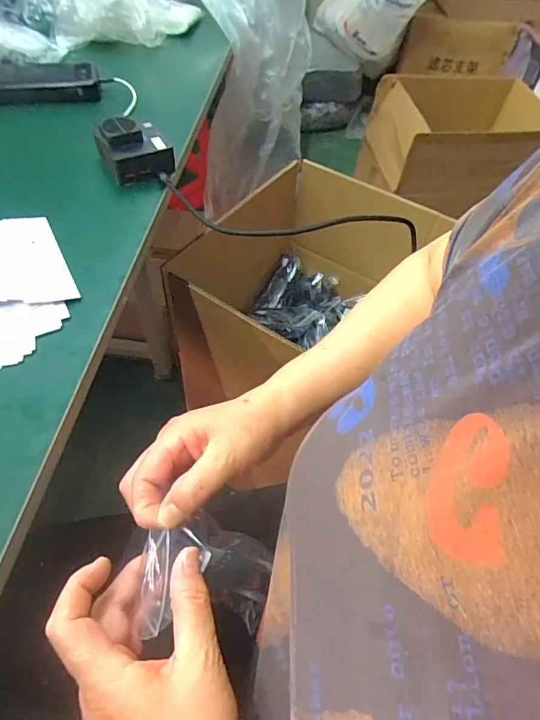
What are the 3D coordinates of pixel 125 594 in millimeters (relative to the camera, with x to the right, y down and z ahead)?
(-93, 151, 286)

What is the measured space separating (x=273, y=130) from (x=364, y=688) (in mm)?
1061

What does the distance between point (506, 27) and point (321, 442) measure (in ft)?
8.705

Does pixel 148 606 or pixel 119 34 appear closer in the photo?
pixel 148 606

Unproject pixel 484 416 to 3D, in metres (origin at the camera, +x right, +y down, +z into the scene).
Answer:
(0.076, 0.020, 0.157)

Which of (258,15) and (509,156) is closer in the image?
(258,15)

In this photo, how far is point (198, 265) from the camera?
0.920 m

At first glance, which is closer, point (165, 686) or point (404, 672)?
point (404, 672)

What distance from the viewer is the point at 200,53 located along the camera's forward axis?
80.4 cm

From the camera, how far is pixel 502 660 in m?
0.129

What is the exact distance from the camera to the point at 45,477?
32.1cm

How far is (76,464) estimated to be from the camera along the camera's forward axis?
3.706ft

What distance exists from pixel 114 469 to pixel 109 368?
26.6 cm

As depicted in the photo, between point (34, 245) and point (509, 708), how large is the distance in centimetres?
49.5

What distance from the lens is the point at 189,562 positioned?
27.5cm

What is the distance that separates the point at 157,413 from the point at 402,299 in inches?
38.87

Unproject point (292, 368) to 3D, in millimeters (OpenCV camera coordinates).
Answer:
(19, 7, 366)

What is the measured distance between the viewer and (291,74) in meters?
1.042

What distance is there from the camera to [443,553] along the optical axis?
15.1cm

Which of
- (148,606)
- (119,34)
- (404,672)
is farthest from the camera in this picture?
(119,34)

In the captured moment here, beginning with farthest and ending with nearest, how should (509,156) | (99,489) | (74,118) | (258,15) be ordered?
(509,156)
(99,489)
(258,15)
(74,118)

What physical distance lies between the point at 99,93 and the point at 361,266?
557 mm

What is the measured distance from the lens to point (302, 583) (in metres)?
0.202
